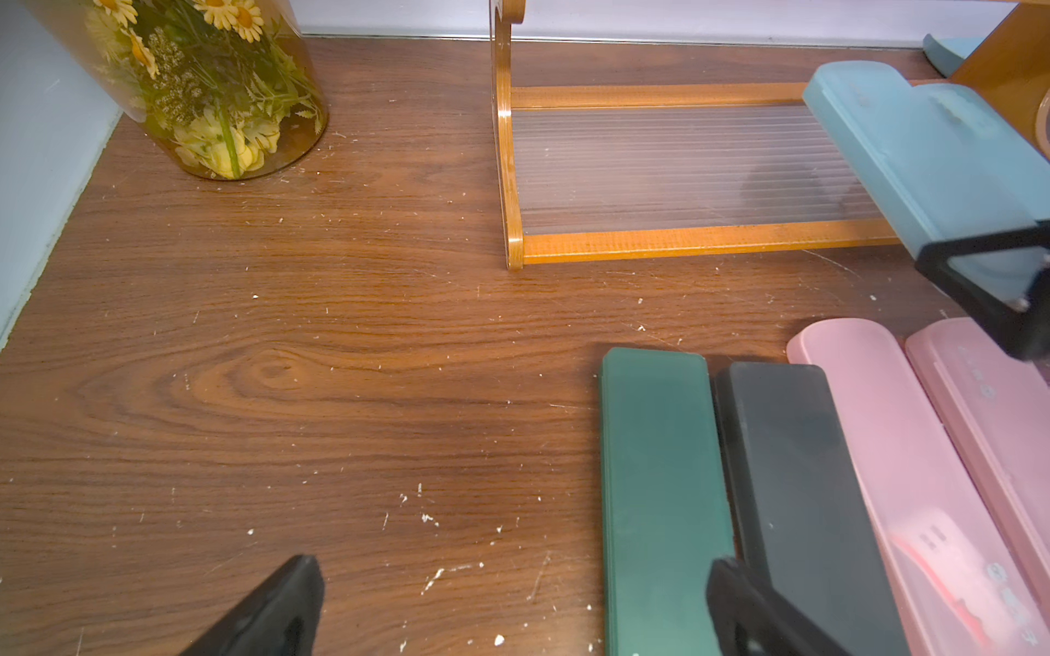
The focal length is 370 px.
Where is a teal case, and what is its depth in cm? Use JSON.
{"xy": [665, 504], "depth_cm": 21.3}
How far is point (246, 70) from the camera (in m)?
0.275
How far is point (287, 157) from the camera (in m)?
0.329
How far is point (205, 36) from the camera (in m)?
0.249
